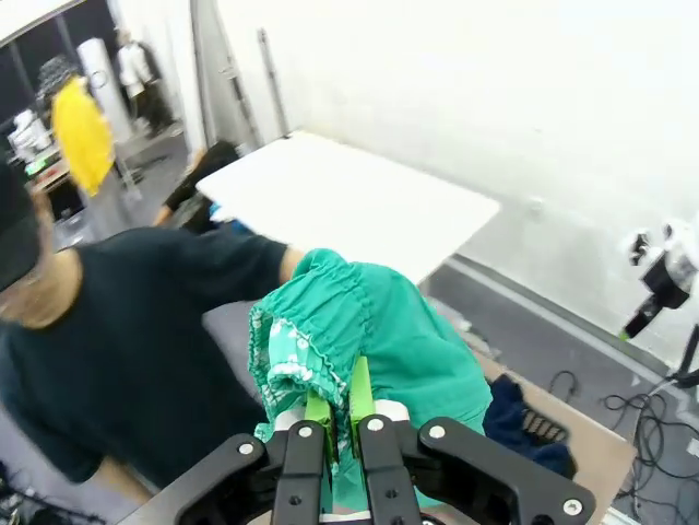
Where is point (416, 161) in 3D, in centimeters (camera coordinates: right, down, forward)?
(37.8, -58.8, 212.2)

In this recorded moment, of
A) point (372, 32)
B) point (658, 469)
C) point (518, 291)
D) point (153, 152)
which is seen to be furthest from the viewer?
point (153, 152)

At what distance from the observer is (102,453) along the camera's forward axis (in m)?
0.58

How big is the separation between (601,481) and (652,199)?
112.2 centimetres

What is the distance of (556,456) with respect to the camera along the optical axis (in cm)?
48.2

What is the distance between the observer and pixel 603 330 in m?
1.68

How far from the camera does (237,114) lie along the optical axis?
10.645 feet

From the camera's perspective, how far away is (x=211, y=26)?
9.054ft

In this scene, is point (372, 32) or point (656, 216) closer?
point (656, 216)

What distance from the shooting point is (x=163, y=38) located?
12.549 ft

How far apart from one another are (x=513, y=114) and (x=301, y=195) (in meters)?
0.95

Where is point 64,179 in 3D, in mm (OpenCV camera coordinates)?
(-3014, -928, 3362)

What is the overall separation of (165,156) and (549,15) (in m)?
4.31

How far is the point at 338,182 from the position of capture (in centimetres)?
147.8

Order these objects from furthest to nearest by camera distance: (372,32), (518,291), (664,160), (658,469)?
1. (518,291)
2. (372,32)
3. (658,469)
4. (664,160)

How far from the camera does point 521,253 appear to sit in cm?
188.9

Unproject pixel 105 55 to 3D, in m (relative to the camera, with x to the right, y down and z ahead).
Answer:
(-3.600, -3.135, 4.448)

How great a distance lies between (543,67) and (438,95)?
1.911 feet

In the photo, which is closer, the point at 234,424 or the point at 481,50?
the point at 234,424

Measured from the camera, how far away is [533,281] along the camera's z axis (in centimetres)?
192.5

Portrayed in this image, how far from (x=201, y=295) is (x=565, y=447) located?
652mm

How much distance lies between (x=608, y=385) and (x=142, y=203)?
3994 mm

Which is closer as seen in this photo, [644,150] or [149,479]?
[149,479]
